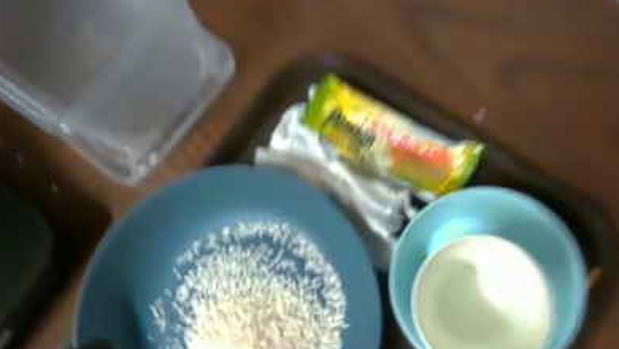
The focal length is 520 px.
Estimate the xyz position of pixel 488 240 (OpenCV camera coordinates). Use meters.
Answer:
(0.099, 0.037, 0.276)

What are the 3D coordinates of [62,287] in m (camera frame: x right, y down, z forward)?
(-0.189, 0.088, 0.419)

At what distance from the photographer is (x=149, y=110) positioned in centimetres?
41.4

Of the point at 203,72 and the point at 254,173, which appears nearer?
the point at 254,173

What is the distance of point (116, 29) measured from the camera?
475 millimetres

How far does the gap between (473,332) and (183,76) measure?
11.65 inches

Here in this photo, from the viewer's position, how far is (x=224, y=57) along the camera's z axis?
0.444m

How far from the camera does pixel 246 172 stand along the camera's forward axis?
36.3 cm

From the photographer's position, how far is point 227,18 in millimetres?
461

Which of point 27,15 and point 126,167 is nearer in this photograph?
point 126,167

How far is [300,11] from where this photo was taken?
44.8cm

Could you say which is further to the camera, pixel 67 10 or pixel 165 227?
pixel 67 10

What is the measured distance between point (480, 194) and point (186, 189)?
202mm

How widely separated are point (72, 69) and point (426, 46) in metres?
0.303

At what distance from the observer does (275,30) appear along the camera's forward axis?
44.8 cm

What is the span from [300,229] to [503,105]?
0.603ft

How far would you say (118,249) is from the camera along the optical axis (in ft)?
1.217

